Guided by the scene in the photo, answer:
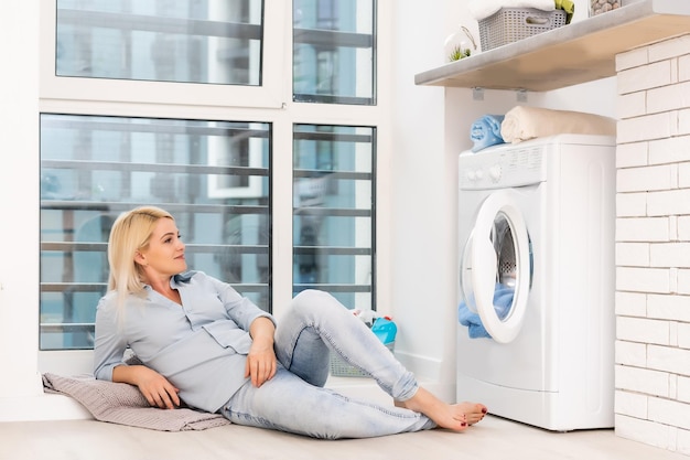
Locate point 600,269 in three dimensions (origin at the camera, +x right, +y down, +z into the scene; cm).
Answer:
(76, 12, 315)

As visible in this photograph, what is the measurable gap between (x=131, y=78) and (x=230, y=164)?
0.49 m

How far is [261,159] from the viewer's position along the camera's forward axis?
4051 millimetres

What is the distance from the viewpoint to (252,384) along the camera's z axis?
10.0ft

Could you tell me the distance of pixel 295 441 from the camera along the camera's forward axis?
9.55 feet

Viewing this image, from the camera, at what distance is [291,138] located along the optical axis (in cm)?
406

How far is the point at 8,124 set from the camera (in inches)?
124

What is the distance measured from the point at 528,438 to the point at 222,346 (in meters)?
0.94

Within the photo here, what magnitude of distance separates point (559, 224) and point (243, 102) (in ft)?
4.69

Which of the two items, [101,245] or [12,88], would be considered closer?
[12,88]

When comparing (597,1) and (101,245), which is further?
(101,245)

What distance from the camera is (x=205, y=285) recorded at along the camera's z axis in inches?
133

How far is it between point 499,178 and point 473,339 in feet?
1.78

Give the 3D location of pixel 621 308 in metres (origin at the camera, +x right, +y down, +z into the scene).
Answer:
(0.79, 0.22, 3.01)

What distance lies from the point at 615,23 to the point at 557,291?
0.81 m

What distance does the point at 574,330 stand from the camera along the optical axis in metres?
3.12

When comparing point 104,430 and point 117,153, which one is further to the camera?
point 117,153

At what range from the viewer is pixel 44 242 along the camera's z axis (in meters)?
3.80

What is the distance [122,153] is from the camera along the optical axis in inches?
153

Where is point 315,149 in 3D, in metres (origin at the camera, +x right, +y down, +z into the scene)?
(-0.11, -0.32, 4.14)

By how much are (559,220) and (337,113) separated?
1.31m
